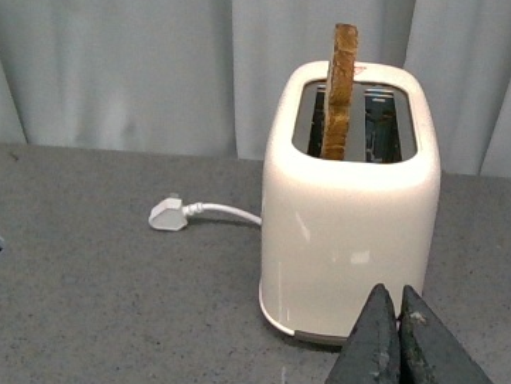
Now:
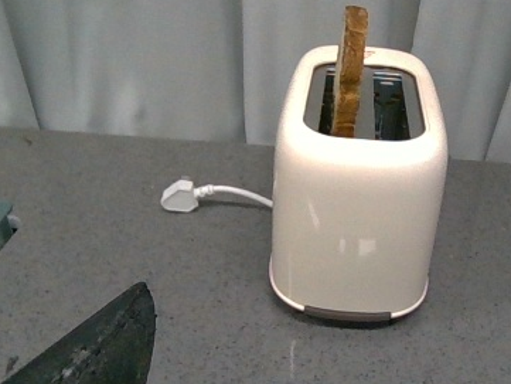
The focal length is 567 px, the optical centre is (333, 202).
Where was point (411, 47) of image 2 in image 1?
[404, 59]
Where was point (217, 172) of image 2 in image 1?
[207, 188]
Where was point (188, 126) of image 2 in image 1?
[178, 141]
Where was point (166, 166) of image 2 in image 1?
[155, 182]
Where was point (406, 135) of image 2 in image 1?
[398, 156]
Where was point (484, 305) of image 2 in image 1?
[479, 327]
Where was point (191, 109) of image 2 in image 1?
[181, 124]
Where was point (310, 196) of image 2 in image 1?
[299, 220]
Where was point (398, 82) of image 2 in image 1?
[390, 100]
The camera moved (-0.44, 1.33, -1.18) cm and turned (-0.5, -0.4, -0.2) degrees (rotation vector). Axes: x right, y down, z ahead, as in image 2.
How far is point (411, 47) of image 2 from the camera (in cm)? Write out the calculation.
In image 1: (404, 59)
Lens distortion: small
With the camera's turn undone = (404, 59) rotated by (0.5, 0.4, 0.2) degrees = (409, 54)
Shift in y = 54 - 47 = 7 px, too small to triangulate
Depth: about 66.3 cm
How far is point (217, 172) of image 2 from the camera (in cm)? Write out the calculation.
In image 1: (207, 188)
Lens distortion: small
With the camera's turn undone = (207, 188) rotated by (0.5, 0.4, 0.2) degrees = (211, 183)
Shift in y = 183 - 172 = 11 px
Pixels from centre = 183 - 202 = -19 px
Depth = (focal length * move down - pixels from centre * move ahead) / shift = (567 * 1.33 - (-19) * (-1.18)) / 11 = (754.11 - 22.42) / 11 = 731.69 / 11 = 66.5 cm
